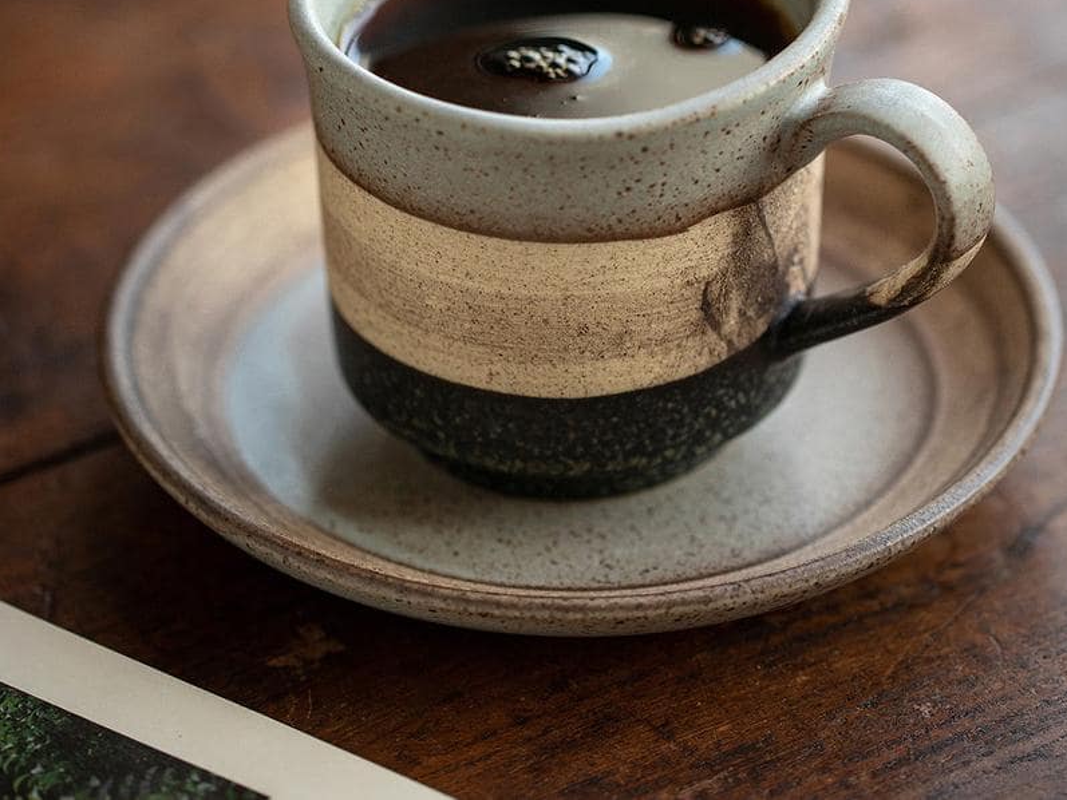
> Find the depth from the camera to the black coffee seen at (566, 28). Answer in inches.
16.4 inches
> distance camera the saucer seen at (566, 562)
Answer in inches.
15.5 inches
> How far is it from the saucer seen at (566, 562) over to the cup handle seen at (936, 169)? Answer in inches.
3.3 inches
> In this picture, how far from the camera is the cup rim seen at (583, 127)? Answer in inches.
14.1 inches
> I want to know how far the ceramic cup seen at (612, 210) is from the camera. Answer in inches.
14.4 inches
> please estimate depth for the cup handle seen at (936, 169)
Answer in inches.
14.4 inches
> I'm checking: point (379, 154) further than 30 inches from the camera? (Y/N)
N
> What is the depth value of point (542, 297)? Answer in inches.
14.7 inches
